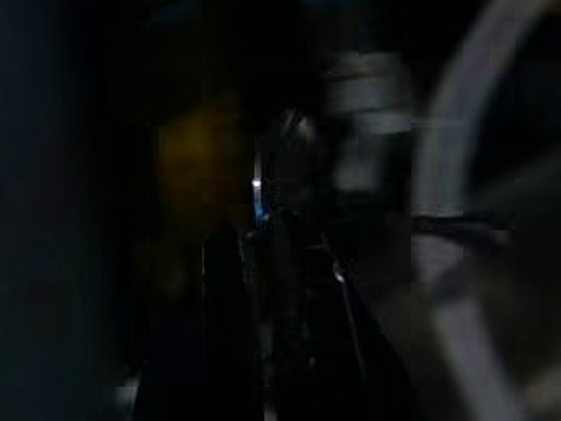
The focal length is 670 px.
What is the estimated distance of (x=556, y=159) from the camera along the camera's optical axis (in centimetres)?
58.2

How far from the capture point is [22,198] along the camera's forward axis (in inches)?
9.58

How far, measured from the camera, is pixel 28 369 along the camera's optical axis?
28.0 cm

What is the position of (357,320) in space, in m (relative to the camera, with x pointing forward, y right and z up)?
(0.084, 0.009, -0.013)

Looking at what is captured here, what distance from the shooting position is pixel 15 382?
0.914ft

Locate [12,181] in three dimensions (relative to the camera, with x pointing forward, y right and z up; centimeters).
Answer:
(23.8, -9.9, 1.0)

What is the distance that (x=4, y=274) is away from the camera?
0.254 metres

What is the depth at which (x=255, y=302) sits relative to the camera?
9.3 cm

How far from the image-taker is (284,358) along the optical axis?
0.268 feet

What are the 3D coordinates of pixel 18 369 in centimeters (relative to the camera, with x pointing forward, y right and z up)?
(27.8, -11.0, -6.7)

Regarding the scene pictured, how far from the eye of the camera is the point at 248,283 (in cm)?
9.1

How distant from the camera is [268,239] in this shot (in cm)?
10.0
